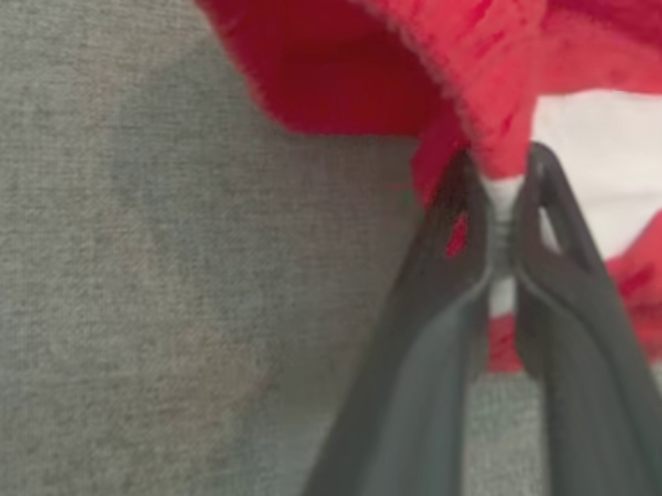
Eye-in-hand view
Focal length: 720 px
Prompt: Estimate the camera's range to the spot at pixel column 118, row 311.
Response: ~14.1 cm

Prompt: Which is nearer in depth, the spot at pixel column 125, row 292 or the spot at pixel column 589, row 442?
Response: the spot at pixel column 589, row 442

Prompt: What is the true 3D distance from the spot at pixel column 589, row 442 to the spot at pixel column 125, row 292?
Response: ~9.8 cm

Prompt: The spot at pixel column 198, row 354 further away than the spot at pixel column 417, row 374? Reply YES or NO.
Response: YES

Prompt: What distance is the spot at pixel column 317, row 418 from the camera at?
Response: ~14.8 cm

